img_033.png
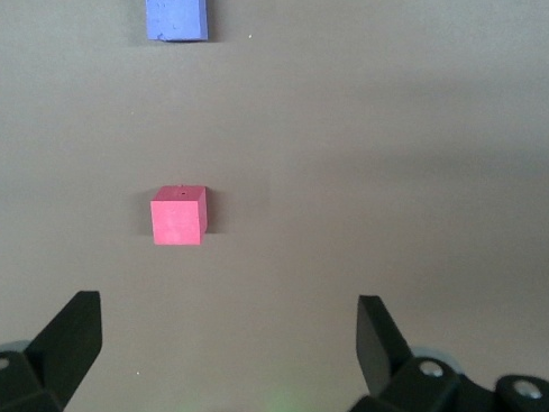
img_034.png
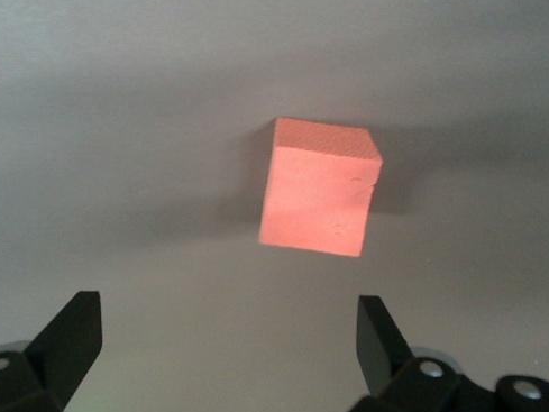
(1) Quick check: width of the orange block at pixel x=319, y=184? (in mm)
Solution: It's about 57 mm across.
